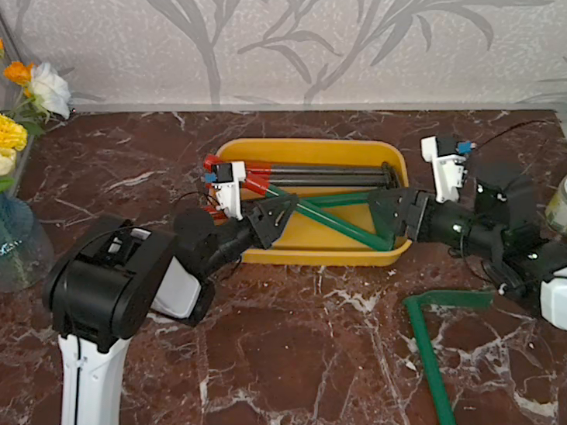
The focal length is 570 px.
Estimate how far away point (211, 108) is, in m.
1.265
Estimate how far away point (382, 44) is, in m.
1.162
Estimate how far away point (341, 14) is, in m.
1.103
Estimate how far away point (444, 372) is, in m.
0.877
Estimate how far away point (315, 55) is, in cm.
117.7
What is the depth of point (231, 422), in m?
0.833
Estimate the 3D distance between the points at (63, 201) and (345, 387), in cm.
61.8
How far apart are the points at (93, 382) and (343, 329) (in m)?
0.442
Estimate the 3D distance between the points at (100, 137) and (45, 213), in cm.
20.3
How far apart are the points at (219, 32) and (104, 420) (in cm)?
74.4
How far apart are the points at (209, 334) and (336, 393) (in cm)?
21.9
